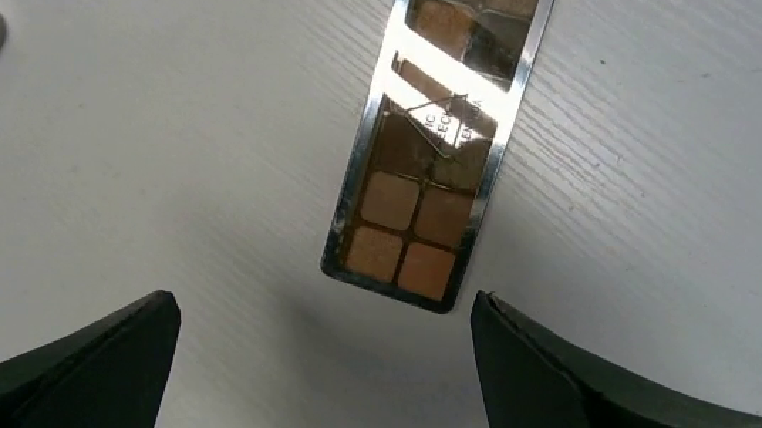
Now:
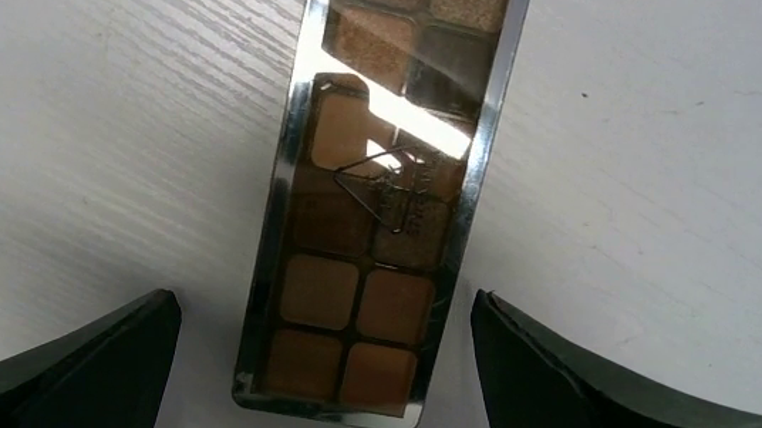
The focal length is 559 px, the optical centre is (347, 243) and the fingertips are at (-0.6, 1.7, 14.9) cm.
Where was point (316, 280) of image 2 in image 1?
[389, 192]
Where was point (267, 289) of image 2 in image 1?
[354, 193]
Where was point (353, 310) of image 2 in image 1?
[413, 217]
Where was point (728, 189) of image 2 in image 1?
[730, 151]
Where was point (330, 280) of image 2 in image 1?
[399, 193]
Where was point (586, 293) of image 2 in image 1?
[594, 223]
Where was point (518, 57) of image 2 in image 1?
[548, 31]
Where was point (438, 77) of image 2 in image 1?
[484, 47]
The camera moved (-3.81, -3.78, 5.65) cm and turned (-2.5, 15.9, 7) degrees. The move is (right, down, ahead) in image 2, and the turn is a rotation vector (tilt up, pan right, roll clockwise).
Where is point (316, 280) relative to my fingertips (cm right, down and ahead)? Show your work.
Match in image 1: (389, 192)
Lens distortion: small
Without the rotation = (389, 192) rotated by (2.5, -15.9, -7) degrees = (224, 171)
Shift in y = 171 - 280 = -109 px
Pixels from centre = 171 - 243 = -72 px
Depth = (focal length × move down - pixels from centre × move ahead) / shift = (559 × (-3.78) - (-72) × 5.65) / (-109) = (-2113.02 - (-406.8)) / (-109) = -1706.22 / (-109) = 15.7 cm
Right of the camera = (x - centre x) × depth / focal length = (316 - 347) × 15.7 / 559 = -0.9 cm
Down from the camera = (y - centre y) × depth / focal length = (280 - 243) × 15.7 / 559 = 1.0 cm
Offset = (right, down, depth) - fingertips = (-0.9, 1.0, 15.7) - (-0.6, 1.7, 14.9) = (-0.3, -0.7, 0.8) cm
Between the fingers? maybe
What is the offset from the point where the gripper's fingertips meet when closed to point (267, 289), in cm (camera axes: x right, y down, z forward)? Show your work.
Match in image 1: (354, 193)
Lens distortion: small
Without the rotation = (354, 193) rotated by (2.5, -15.9, -7) degrees = (187, 175)
Shift in y = 175 - 289 = -114 px
Pixels from centre = 175 - 243 = -68 px
Depth = (focal length × move down - pixels from centre × move ahead) / shift = (559 × (-3.78) - (-68) × 5.65) / (-114) = (-2113.02 - (-384.2)) / (-114) = -1728.82 / (-114) = 15.2 cm
Right of the camera = (x - centre x) × depth / focal length = (267 - 347) × 15.2 / 559 = -2.2 cm
Down from the camera = (y - centre y) × depth / focal length = (289 - 243) × 15.2 / 559 = 1.3 cm
Offset = (right, down, depth) - fingertips = (-2.2, 1.3, 15.2) - (-0.6, 1.7, 14.9) = (-1.6, -0.4, 0.3) cm
Between the fingers? yes
